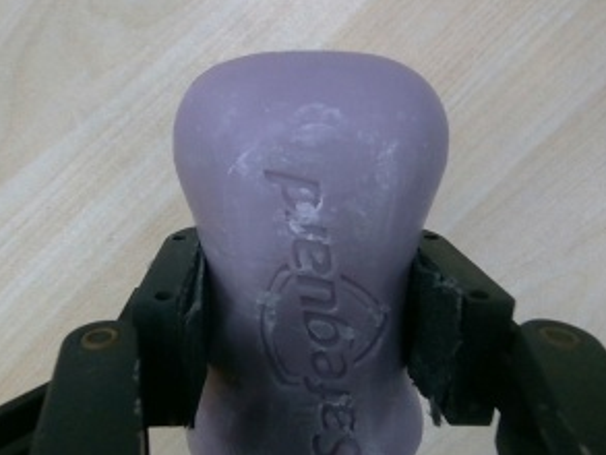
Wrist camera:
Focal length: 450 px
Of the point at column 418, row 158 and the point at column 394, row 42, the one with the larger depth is the point at column 394, row 42.
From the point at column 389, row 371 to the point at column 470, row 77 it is 13 centimeters.
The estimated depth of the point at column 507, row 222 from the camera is 17 centimeters.
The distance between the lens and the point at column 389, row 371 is 8 centimeters.
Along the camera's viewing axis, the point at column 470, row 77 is 17 centimeters out.
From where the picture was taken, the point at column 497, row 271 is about 17 centimeters away.
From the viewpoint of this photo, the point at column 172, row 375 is 7 centimeters away.
